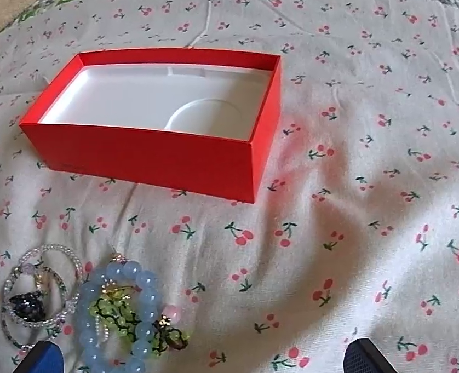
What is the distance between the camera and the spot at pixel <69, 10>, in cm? 39.8 cm
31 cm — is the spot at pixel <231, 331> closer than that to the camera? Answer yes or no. yes
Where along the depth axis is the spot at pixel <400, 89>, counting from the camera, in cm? 26.6 cm
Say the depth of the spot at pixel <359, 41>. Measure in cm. 28.9 cm
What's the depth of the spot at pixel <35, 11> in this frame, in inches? 16.9 in
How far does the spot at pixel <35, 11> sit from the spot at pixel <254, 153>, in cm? 48.6 cm
